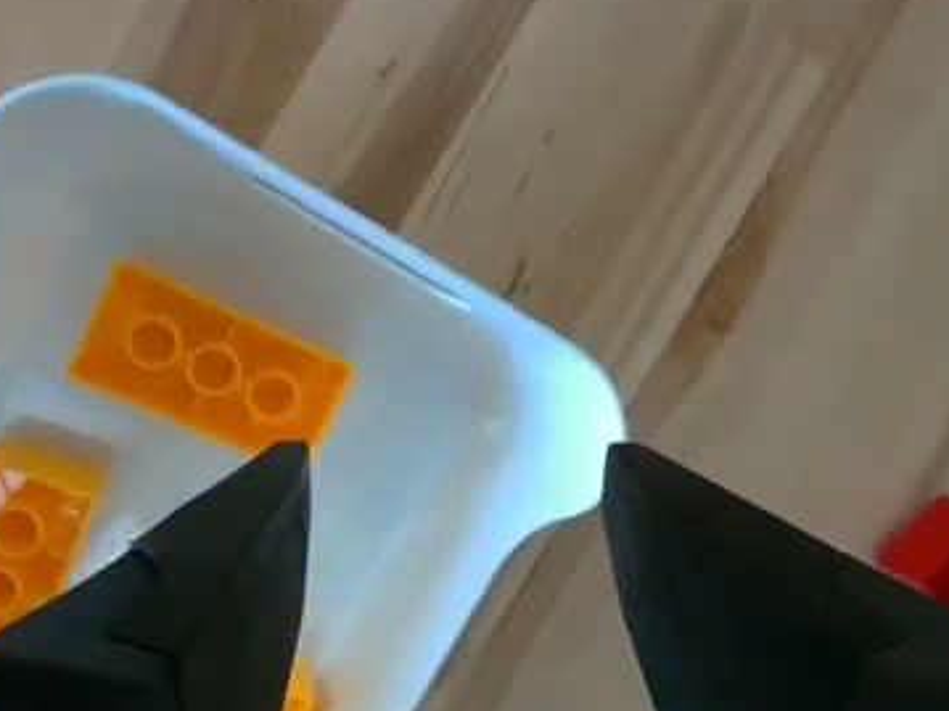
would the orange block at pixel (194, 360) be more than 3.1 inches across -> no
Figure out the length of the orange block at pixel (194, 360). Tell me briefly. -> Looks like 2.5 inches.
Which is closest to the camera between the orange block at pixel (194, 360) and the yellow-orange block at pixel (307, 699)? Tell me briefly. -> the orange block
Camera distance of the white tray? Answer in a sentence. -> The camera is 9.0 inches from the white tray.
